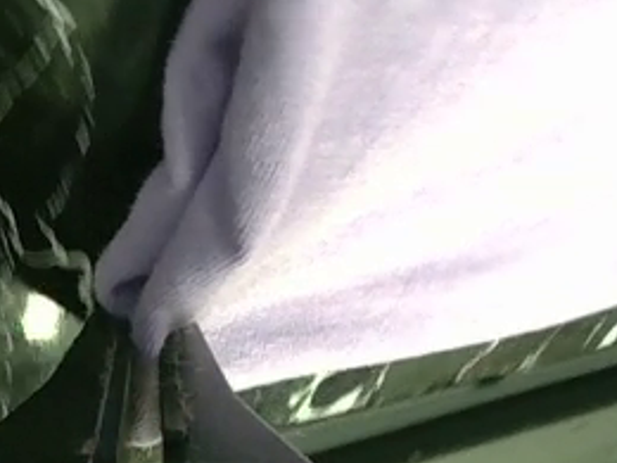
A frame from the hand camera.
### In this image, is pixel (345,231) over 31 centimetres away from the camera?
No.

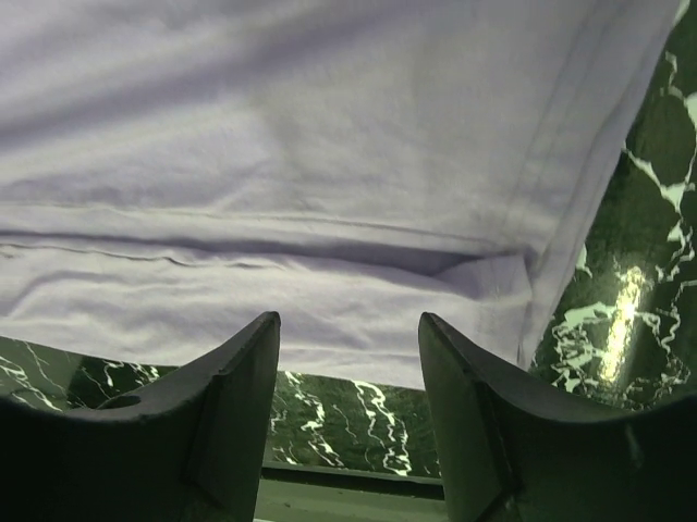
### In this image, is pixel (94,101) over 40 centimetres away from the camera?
No.

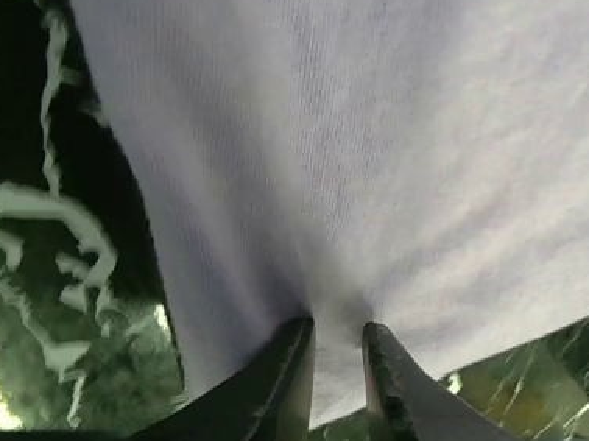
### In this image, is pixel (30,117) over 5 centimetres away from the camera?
Yes.

